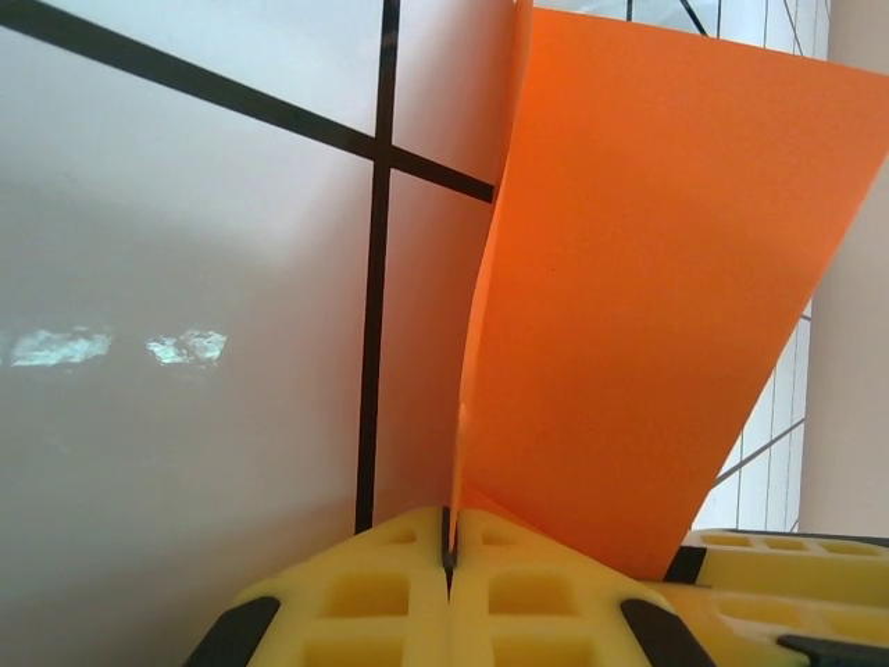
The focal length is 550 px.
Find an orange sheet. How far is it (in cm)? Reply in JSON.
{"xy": [689, 174], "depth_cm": 9.7}
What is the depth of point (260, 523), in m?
0.079
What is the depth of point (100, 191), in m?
0.061
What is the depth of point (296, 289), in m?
0.082
